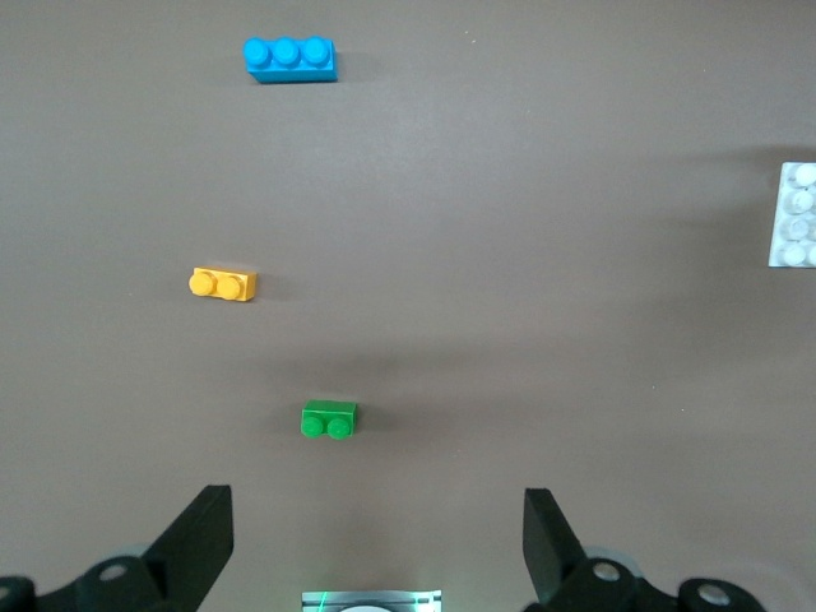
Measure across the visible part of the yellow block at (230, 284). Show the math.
True size ≈ 7.1 cm
Edge pixels: (189, 280), (253, 287)
Apparent size = sqrt((253 - 189)^2 + (287 - 280)^2) = 64 px
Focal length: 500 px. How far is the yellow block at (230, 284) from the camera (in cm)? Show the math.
Distance = focal length * true size / apparent size = 500 * 7.1 / 64 = 55.5 cm
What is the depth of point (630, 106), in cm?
58.6
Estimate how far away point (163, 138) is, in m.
0.582
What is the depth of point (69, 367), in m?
0.628
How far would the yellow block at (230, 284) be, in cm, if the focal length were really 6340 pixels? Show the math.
Distance = focal length * true size / apparent size = 6340 * 7.1 / 64 = 703.3 cm
